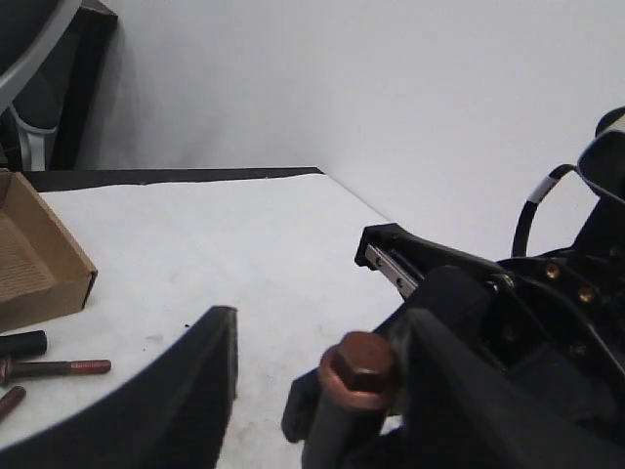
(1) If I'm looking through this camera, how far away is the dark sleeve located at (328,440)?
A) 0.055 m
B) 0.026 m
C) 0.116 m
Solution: C
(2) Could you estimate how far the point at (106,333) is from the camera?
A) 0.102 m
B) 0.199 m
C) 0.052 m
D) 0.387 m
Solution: D
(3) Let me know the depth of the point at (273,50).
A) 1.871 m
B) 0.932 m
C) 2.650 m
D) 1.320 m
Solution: B
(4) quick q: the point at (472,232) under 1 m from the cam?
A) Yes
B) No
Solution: A
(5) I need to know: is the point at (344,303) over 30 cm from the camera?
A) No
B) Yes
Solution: B
